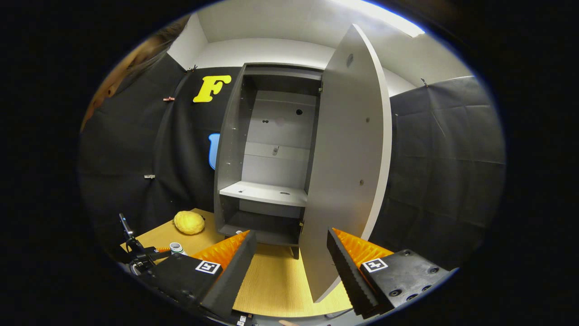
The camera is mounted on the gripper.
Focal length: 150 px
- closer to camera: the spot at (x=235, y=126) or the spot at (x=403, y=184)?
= spot at (x=235, y=126)
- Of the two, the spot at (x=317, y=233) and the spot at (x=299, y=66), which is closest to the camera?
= spot at (x=317, y=233)
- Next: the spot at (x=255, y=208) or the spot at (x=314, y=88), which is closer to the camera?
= spot at (x=314, y=88)
